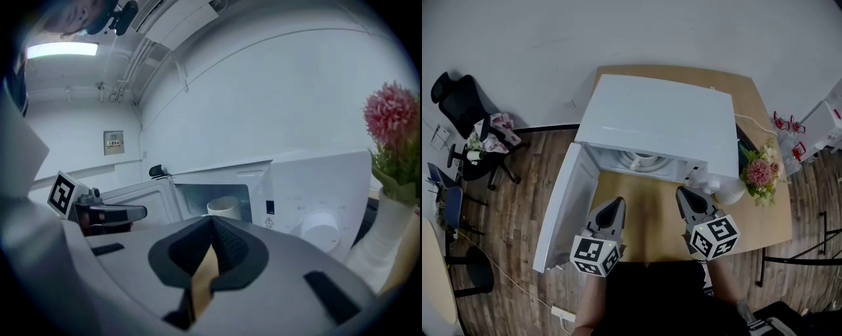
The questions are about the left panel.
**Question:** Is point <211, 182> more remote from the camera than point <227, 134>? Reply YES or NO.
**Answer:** NO

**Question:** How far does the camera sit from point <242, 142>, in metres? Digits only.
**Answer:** 0.899

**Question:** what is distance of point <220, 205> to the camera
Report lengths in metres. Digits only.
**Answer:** 0.316

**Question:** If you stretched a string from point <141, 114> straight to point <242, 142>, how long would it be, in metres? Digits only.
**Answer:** 2.717

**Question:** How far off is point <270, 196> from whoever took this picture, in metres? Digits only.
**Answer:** 0.124

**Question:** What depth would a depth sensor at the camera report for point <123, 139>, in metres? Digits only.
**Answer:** 1.886

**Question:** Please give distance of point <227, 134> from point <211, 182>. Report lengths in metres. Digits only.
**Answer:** 0.865

